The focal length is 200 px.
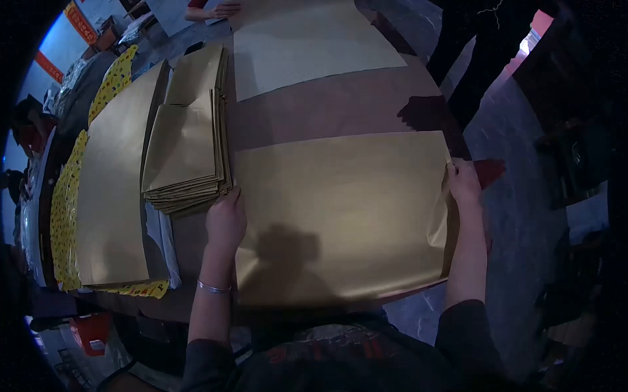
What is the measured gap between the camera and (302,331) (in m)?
0.332

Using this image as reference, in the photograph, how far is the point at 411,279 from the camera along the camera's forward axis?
0.339 metres

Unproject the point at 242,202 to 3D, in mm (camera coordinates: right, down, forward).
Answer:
(-146, 14, 398)

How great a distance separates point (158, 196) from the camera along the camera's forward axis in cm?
33.3

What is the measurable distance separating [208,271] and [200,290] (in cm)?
4.0

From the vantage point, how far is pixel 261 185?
401 millimetres

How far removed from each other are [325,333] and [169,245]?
0.376 m

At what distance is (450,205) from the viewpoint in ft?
1.173

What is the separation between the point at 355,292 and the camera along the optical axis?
1.129ft

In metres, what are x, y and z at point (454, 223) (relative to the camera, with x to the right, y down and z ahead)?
(0.287, 0.056, 0.341)

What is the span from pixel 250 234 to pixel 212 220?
0.265 feet

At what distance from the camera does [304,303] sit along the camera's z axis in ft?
1.115

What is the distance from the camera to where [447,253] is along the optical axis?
0.336m

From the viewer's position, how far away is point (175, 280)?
342mm

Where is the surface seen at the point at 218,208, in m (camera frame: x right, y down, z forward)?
(-0.172, 0.023, 0.337)
